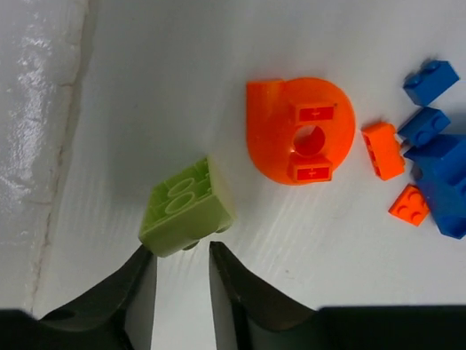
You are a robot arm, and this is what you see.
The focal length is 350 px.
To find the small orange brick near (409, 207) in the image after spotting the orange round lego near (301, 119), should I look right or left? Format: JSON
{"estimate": "right"}
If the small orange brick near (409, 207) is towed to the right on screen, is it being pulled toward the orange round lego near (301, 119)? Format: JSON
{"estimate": "no"}
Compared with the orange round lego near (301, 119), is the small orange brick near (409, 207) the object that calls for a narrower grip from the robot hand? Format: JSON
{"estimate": "yes"}
